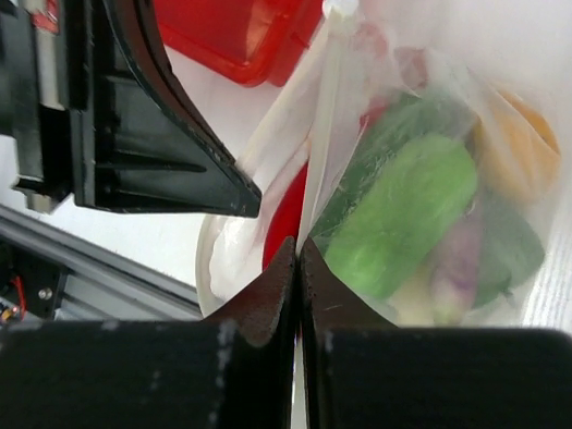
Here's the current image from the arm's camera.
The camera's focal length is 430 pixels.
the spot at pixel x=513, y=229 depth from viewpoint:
32.9 centimetres
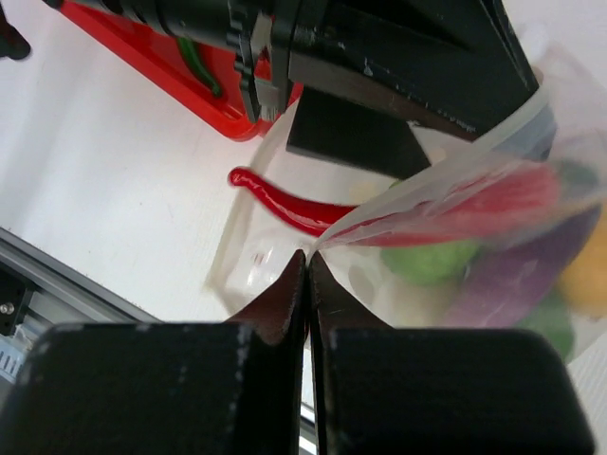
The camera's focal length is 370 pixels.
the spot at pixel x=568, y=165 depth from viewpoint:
30.9 centimetres
